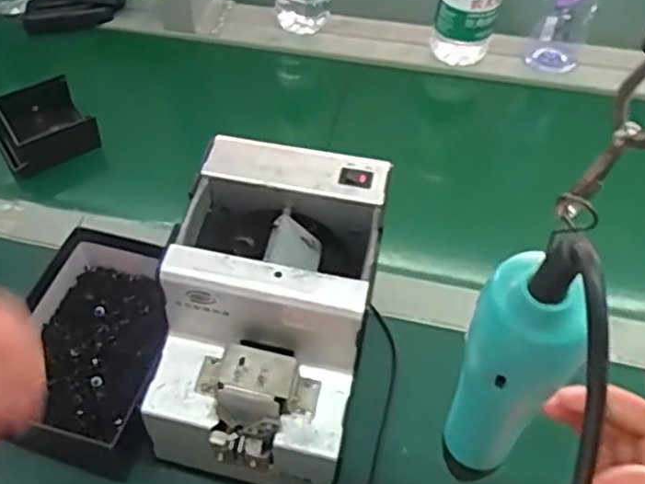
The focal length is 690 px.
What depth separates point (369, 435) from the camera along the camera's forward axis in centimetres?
49.9

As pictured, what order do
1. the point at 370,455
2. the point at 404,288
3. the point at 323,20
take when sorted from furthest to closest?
the point at 323,20 → the point at 404,288 → the point at 370,455

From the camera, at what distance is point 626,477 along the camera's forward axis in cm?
30.8

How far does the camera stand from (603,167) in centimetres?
21.0

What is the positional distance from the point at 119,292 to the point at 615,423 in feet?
1.176

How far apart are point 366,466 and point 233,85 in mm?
519

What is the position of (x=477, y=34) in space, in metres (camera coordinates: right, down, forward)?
(0.168, -0.227, 0.758)

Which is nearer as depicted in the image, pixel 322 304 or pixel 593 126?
pixel 322 304

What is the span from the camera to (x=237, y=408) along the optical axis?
1.333 feet

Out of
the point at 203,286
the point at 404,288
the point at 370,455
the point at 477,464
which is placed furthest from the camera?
the point at 404,288

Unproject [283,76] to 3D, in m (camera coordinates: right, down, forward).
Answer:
(-0.048, -0.207, 0.848)

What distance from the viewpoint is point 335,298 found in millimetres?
395

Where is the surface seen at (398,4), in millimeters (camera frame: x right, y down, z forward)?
(127, -398, 1145)

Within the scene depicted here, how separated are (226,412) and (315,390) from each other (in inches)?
2.20

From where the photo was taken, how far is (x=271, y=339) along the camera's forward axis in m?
0.436

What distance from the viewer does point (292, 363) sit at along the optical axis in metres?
0.411

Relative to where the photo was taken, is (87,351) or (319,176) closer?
(319,176)

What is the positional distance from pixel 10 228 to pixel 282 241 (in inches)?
12.52

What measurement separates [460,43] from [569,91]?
0.480 feet

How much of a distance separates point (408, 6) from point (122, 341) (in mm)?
838

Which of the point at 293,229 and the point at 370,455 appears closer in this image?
the point at 293,229

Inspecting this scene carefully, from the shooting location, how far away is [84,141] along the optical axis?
2.187ft

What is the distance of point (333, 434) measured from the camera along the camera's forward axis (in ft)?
1.363
